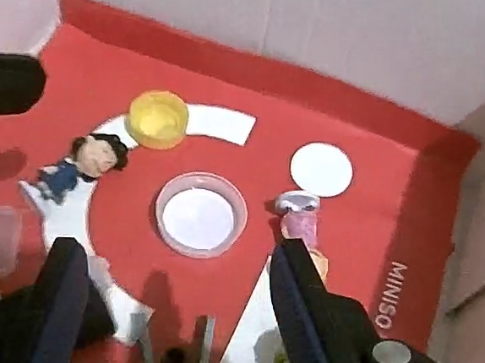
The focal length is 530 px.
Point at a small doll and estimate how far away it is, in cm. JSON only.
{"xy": [92, 155], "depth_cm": 23.7}
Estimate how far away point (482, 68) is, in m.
0.21
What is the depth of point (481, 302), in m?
0.17
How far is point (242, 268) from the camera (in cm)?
21.4
